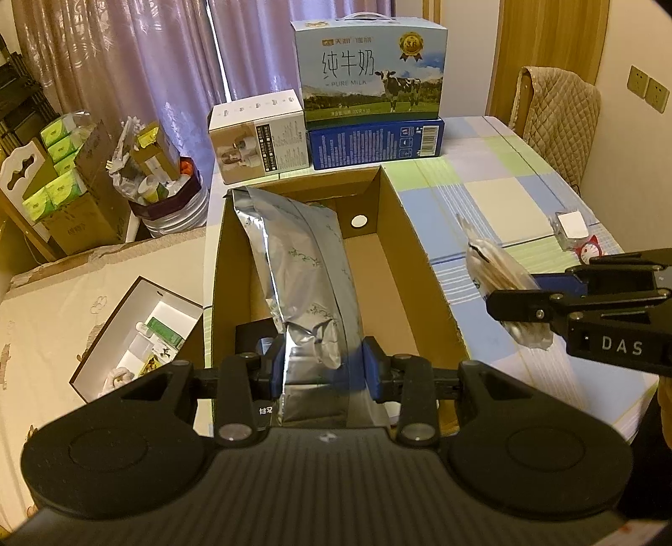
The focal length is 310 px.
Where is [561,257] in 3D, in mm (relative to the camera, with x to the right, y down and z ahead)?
(413, -14, 442)

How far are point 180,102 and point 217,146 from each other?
3.644 feet

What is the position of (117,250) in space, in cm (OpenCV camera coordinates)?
(-72.4, -5.0, 90.7)

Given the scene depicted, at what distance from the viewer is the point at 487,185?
569 millimetres

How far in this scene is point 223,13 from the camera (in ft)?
3.29

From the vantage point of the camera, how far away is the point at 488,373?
0.08 m

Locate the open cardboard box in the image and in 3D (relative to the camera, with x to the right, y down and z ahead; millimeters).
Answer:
[424, 269], at (98, 4, 307)

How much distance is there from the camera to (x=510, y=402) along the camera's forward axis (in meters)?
0.06

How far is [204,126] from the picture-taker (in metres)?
1.43

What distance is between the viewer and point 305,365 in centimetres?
11.3

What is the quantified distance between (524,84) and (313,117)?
0.65m

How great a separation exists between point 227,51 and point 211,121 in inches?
38.69

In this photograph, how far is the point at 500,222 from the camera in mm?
503

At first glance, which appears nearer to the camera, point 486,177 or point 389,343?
point 389,343

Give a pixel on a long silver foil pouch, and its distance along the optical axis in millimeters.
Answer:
[303, 269], 134 millimeters

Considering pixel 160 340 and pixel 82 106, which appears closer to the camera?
pixel 160 340

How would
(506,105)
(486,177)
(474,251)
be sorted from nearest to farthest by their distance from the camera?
1. (474,251)
2. (486,177)
3. (506,105)

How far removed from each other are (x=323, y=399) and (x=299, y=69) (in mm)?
511

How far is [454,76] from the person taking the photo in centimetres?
86.1
